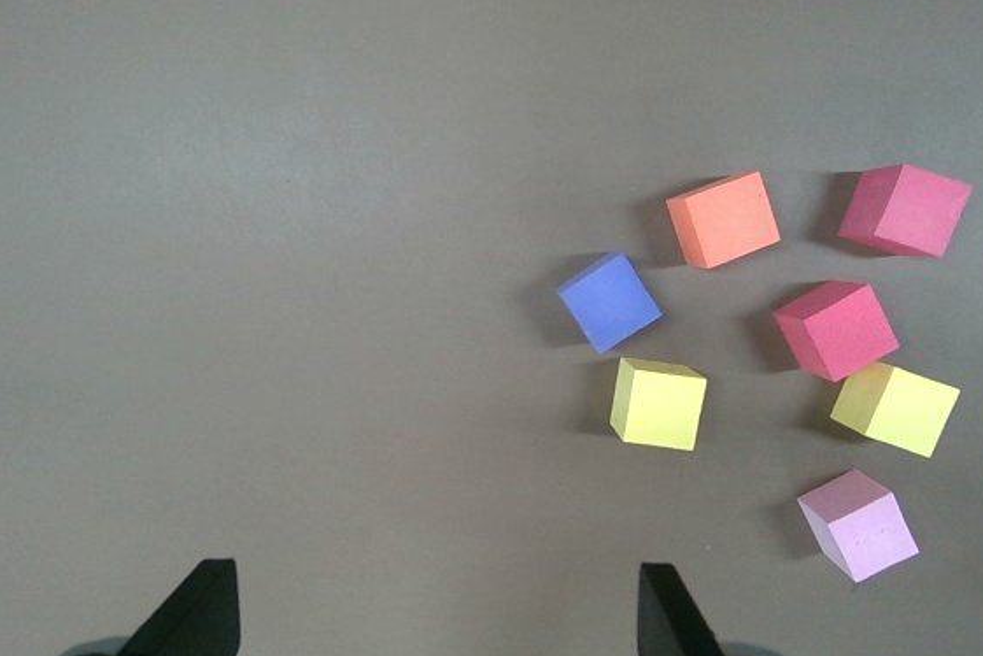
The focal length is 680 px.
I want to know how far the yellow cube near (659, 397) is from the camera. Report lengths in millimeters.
Close to 561 millimeters.
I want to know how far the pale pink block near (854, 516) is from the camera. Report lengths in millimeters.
Close to 580 millimeters.
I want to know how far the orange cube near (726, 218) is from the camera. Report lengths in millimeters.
Close to 540 millimeters.
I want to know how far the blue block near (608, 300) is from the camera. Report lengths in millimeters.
Close to 550 millimeters.
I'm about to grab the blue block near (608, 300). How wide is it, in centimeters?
roughly 6.0 centimeters
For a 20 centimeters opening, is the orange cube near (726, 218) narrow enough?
Yes
